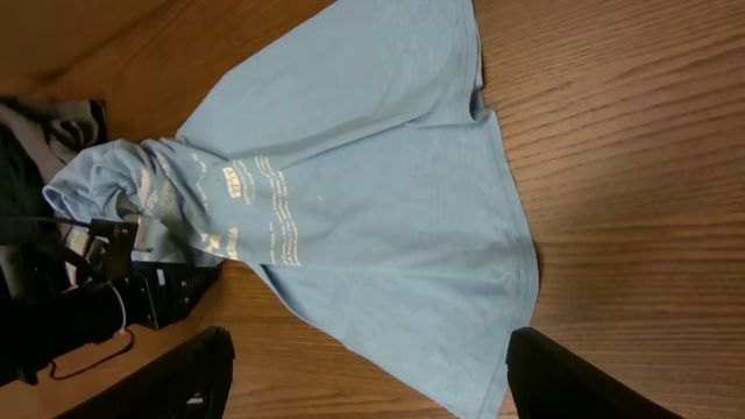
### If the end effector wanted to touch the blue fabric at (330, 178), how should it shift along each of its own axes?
Left 4.6 cm, down 7.4 cm, forward 32.6 cm.

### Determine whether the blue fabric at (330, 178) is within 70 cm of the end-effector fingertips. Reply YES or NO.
YES.

